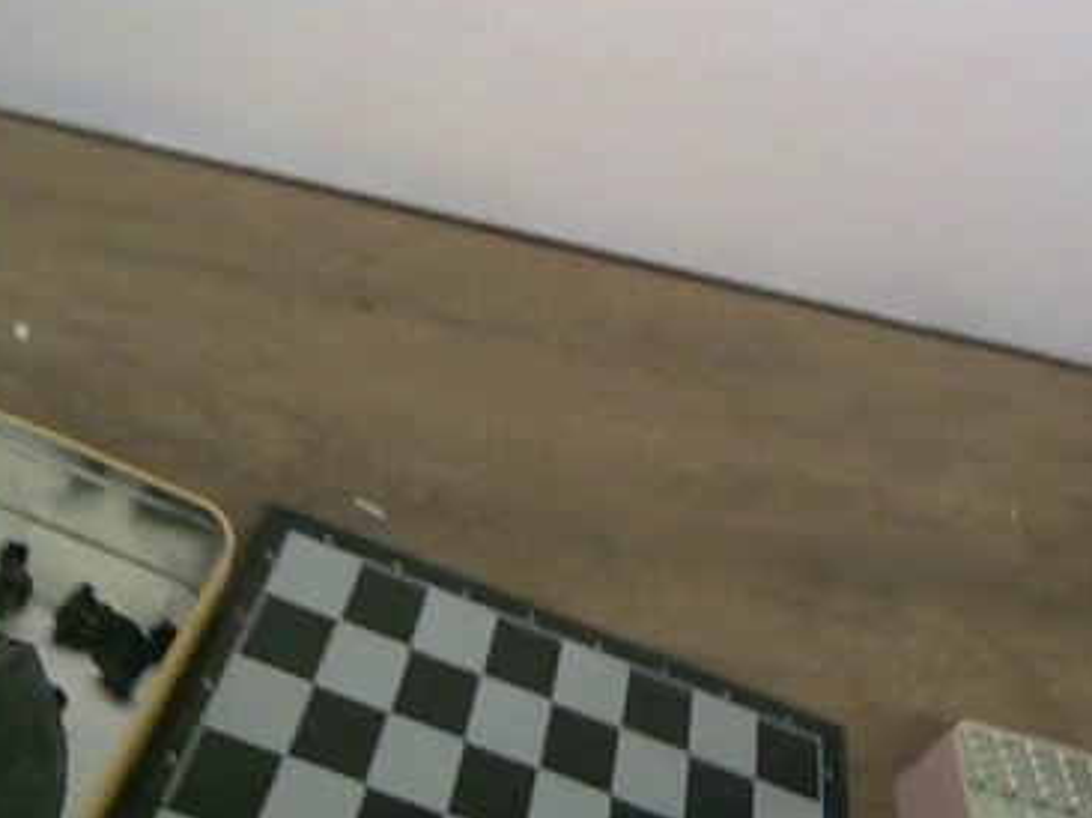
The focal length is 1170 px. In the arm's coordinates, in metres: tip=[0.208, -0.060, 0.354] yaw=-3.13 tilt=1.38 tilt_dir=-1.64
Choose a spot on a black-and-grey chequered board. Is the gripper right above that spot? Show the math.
Black-and-grey chequered board: pixel (434, 786)
Where the gripper would land: below the picture
Offset right in the picture ~ 0.067 m
Offset up in the picture ~ 0.184 m
Picture right, in the arm's axes = (cos(yaw), sin(yaw)) = (cos(-3.13), sin(-3.13)) = (-1.000, -0.012)
Picture up, in the arm's axes = (-sin(yaw), cos(yaw)) = (0.012, -1.000)
Move = offset right * picture right + offset up * picture up = 0.067 * (-1.000, -0.012) + 0.184 * (0.012, -1.000) = (-0.065, -0.185) m
New position = tip + move = (0.208, -0.060) + (-0.065, -0.185) = (0.143, -0.245) m
Length of the move = sqrt((-0.065)**2 + (-0.185)**2) = 0.196 m
Lined up (within 0.02 m)? 0.196 >= 0.02, so no
